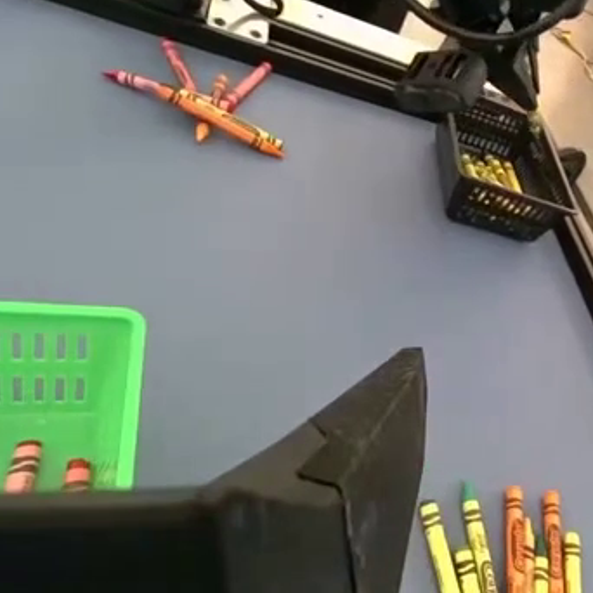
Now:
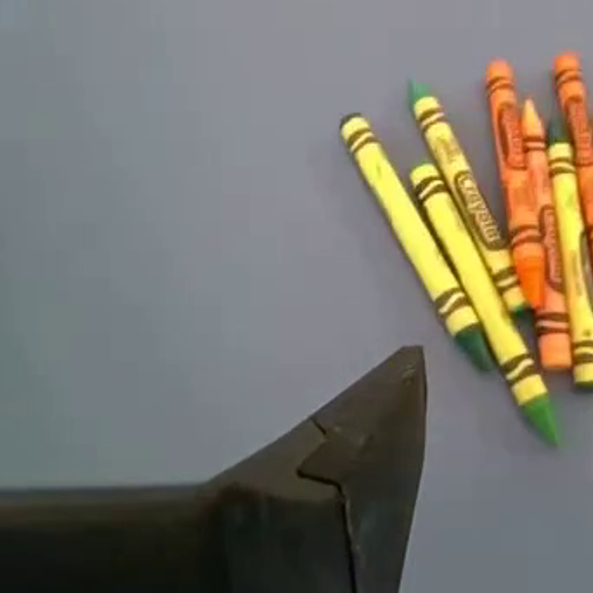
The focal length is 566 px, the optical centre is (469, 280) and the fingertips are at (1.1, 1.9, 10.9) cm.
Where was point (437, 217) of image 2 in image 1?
[468, 591]
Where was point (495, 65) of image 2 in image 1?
[513, 488]
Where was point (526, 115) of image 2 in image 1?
[526, 530]
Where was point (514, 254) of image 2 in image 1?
out of view
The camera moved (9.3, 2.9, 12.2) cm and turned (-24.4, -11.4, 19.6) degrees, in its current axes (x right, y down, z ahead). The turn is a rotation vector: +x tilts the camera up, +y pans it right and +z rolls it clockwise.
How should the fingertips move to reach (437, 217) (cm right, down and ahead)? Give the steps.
Match in image 1: (468, 591)
Lens distortion: small
With the camera's turn undone = (468, 591) rotated by (24.4, 11.4, -19.6) degrees = (632, 298)
Shift in x = 632 - 437 = 195 px
Pixels from centre = 632 - 469 = 163 px
Depth = (focal length × move right - pixels from centre × move ahead) / shift = (566 × 9.3 - 163 × 12.2) / 195 = (5263.8 - 1988.6) / 195 = 3275.2 / 195 = 16.8 cm
Right of the camera = (x - centre x) × depth / focal length = (437 - 469) × 16.8 / 566 = -0.9 cm
Down from the camera = (y - centre y) × depth / focal length = (217 - 280) × 16.8 / 566 = -1.9 cm
From the fingertips = (right, down, depth) - fingertips = (-0.9, -1.9, 16.8) - (1.1, 1.9, 10.9) = (-2.0, -3.8, 5.9) cm
If I closed now, would that point be between the fingertips? no
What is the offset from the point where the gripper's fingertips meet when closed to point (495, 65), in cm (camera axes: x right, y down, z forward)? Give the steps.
Match in image 1: (513, 488)
Lens distortion: small
With the camera's turn undone = (513, 488) rotated by (24.4, 11.4, -19.6) degrees = (650, 200)
Shift in x = 650 - 495 = 155 px
Pixels from centre = 650 - 469 = 181 px
Depth = (focal length × move right - pixels from centre × move ahead) / shift = (566 × 9.3 - 181 × 12.2) / 155 = (5263.8 - 2208.2) / 155 = 3055.6 / 155 = 19.7 cm
Right of the camera = (x - centre x) × depth / focal length = (495 - 469) × 19.7 / 566 = 0.9 cm
Down from the camera = (y - centre y) × depth / focal length = (65 - 280) × 19.7 / 566 = -7.5 cm
From the fingertips = (right, down, depth) - fingertips = (0.9, -7.5, 19.7) - (1.1, 1.9, 10.9) = (-0.2, -9.4, 8.8) cm
If I closed now, would that point be between the fingertips? no
